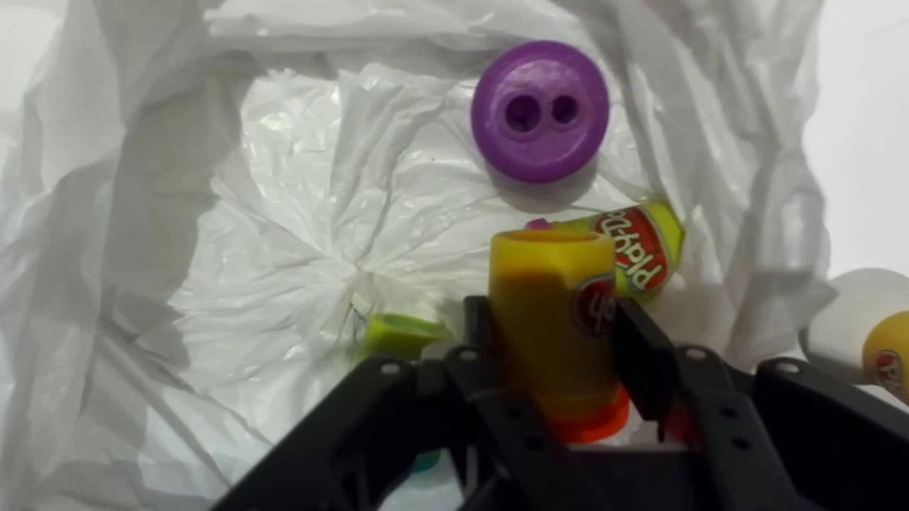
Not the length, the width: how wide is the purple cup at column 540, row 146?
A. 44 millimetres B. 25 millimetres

A

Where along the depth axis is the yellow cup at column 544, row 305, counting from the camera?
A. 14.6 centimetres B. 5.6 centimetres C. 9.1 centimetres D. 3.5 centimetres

A

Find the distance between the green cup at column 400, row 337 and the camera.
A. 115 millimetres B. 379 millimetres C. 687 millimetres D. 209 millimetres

D

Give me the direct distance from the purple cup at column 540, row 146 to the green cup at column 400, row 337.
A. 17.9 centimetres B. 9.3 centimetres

B

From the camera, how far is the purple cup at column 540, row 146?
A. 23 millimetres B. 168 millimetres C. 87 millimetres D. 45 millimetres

B

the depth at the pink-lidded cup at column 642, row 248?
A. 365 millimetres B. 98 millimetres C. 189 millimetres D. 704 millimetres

C

